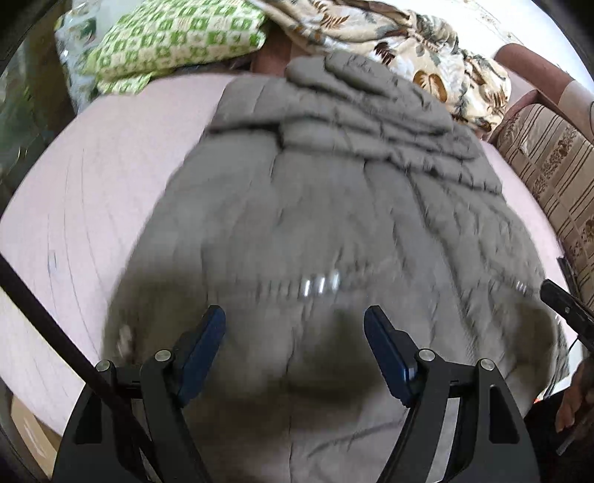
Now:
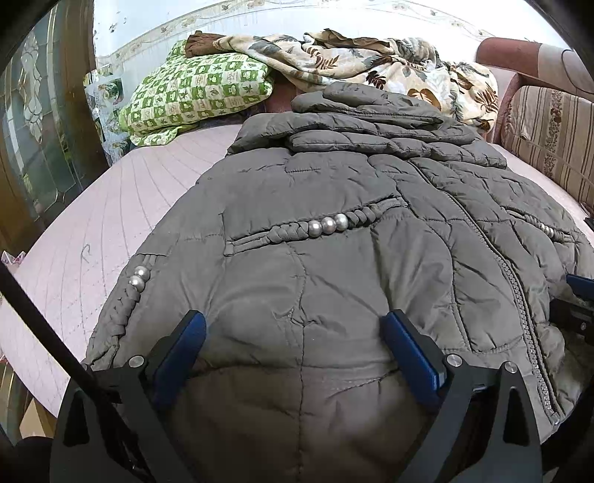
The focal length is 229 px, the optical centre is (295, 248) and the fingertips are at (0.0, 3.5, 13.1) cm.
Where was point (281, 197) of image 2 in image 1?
[269, 237]
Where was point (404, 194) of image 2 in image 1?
[400, 247]
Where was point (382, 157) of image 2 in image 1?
[381, 174]
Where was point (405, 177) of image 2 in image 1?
[403, 217]
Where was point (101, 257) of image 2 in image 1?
[70, 276]
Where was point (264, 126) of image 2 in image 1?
[251, 107]
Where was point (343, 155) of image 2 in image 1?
[340, 166]
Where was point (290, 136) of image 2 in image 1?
[281, 125]
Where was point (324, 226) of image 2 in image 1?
[316, 289]
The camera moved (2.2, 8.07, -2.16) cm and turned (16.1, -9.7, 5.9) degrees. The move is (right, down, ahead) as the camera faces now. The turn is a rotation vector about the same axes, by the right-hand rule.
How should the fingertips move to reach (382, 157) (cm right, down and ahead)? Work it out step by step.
Same point in image 1: (381, 174)
Lens distortion: large, but it mostly cancels out here
Corrected for the turn = (381, 174) rotated by (-16.1, 9.7, -5.9) degrees = (417, 227)
Parallax in y = 227 − 157 = 70 px
Pixels from centre = 227 − 248 = -21 px
Depth = (focal length × move down − pixels from centre × move ahead) ÷ parallax = (229 × 8.07 − (-21) × (-2.16)) ÷ 70 = (1848.03 − 45.36) ÷ 70 = 1802.67 ÷ 70 = 25.8 cm
Right of the camera ≈ 10.8 cm
Down from the camera ≈ -11.4 cm
From the fingertips = (right, down, depth) − fingertips = (10.8, -11.4, 25.8) − (0.0, 3.5, 13.1) = (10.8, -14.9, 12.7) cm
If I closed now, would that point be between the fingertips? no
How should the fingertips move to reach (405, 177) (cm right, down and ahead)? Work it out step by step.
Same point in image 1: (403, 217)
Lens distortion: large, but it mostly cancels out here
Corrected for the turn = (403, 217) rotated by (-16.1, 9.7, -5.9) degrees = (453, 268)
Parallax in y = 268 − 177 = 91 px
Pixels from centre = 268 − 248 = 20 px
Depth = (focal length × move down − pixels from centre × move ahead) ÷ parallax = (229 × 8.07 − 20 × (-2.16)) ÷ 91 = (1848.03 − (-43.2)) ÷ 91 = 1891.23 ÷ 91 = 20.8 cm
Right of the camera ≈ 11.3 cm
Down from the camera ≈ -7.2 cm
From the fingertips = (right, down, depth) − fingertips = (11.3, -7.2, 20.8) − (0.0, 3.5, 13.1) = (11.3, -10.7, 7.7) cm
If I closed now, would that point be between the fingertips? no
